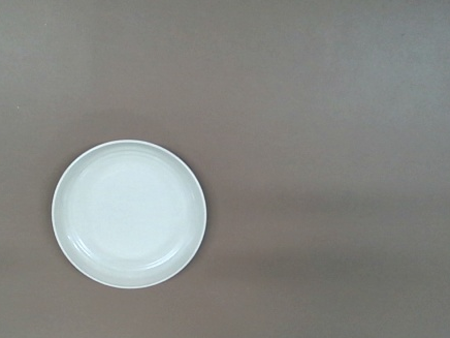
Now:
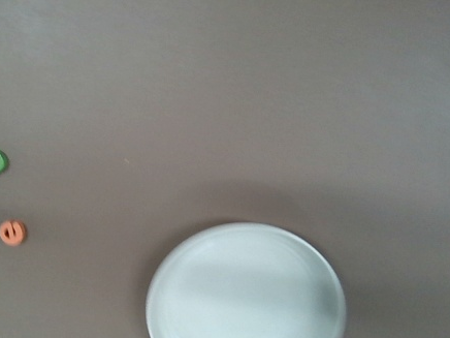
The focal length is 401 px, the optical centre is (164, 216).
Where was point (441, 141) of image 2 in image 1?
[251, 57]
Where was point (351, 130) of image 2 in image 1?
[183, 58]
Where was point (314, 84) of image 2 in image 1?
[148, 25]
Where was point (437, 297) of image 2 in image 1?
[277, 181]
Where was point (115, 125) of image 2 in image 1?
[2, 79]
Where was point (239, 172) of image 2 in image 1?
[106, 103]
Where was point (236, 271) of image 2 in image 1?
[119, 183]
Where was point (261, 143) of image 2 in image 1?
[118, 77]
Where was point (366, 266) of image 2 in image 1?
[219, 164]
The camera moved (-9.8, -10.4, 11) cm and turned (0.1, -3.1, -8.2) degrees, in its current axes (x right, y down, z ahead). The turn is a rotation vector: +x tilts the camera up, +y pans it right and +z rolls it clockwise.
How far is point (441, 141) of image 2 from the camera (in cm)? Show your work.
Match in image 1: (251, 57)
Lens distortion: small
With the camera's turn undone = (251, 57) rotated by (-0.1, 3.1, 8.2) degrees = (296, 71)
Shift in x = 296 - 441 = -145 px
Pixels from centre = 296 - 164 = 132 px
Depth = (focal length * move right - pixels from centre * move ahead) / shift = (401 * (-9.8) - 132 * 11) / (-145) = (-3929.8 - 1452) / (-145) = -5381.8 / (-145) = 37.1 cm
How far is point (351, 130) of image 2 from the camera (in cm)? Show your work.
Match in image 1: (183, 58)
Lens distortion: small
With the camera's turn undone = (183, 58) rotated by (-0.1, 3.1, 8.2) degrees = (227, 64)
Shift in x = 227 - 351 = -124 px
Pixels from centre = 227 - 164 = 63 px
Depth = (focal length * move right - pixels from centre * move ahead) / shift = (401 * (-9.8) - 63 * 11) / (-124) = (-3929.8 - 693) / (-124) = -4622.8 / (-124) = 37.3 cm
